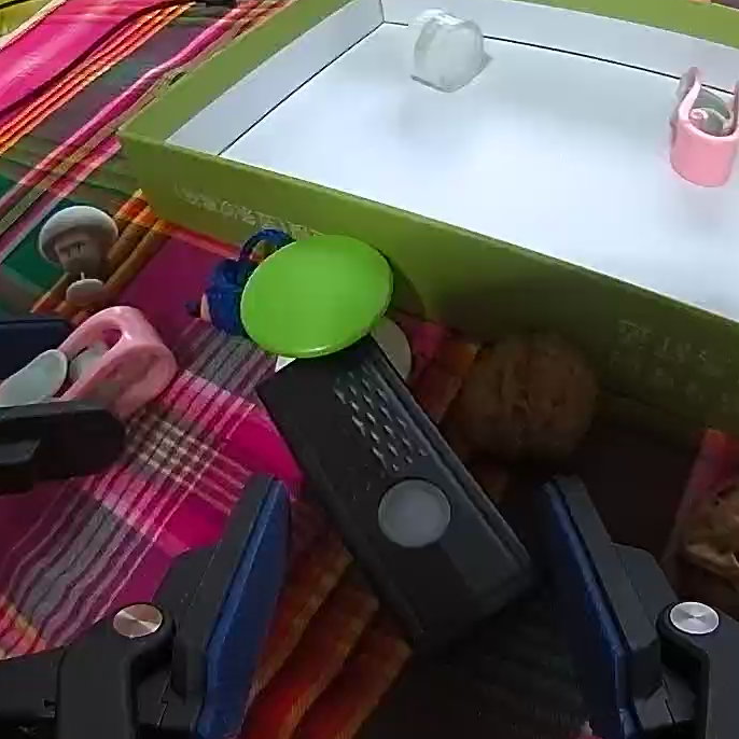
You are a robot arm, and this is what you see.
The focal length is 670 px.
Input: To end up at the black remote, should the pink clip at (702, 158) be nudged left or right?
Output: left
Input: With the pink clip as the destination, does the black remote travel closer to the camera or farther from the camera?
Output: farther
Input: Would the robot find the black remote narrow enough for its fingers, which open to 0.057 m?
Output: yep
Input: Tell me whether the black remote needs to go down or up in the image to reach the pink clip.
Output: up
